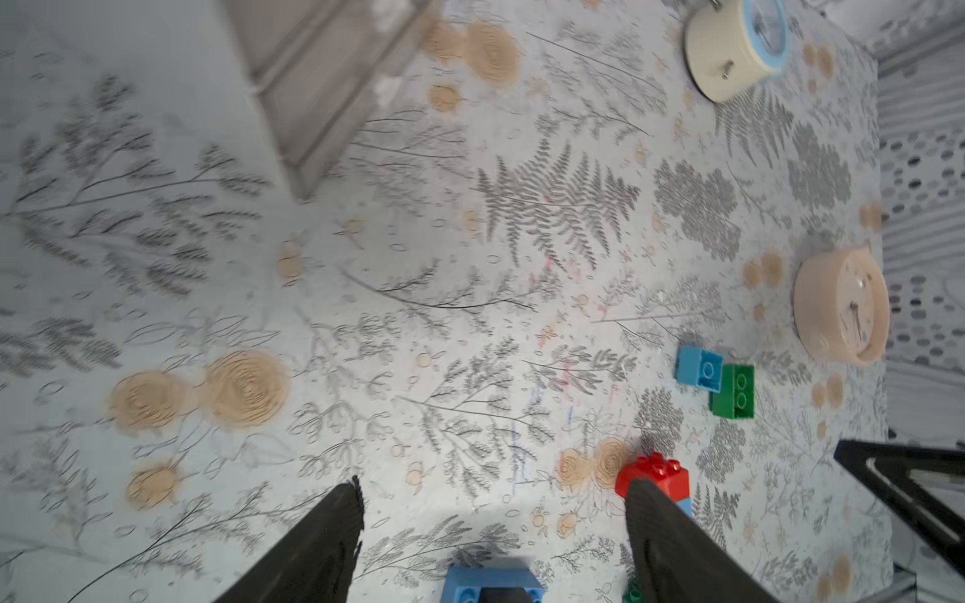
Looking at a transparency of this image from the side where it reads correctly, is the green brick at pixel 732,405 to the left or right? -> Right.
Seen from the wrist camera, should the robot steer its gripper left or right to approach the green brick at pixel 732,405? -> Right.
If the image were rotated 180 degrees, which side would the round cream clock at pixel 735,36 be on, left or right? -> Left.
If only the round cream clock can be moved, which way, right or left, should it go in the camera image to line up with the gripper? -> Left.
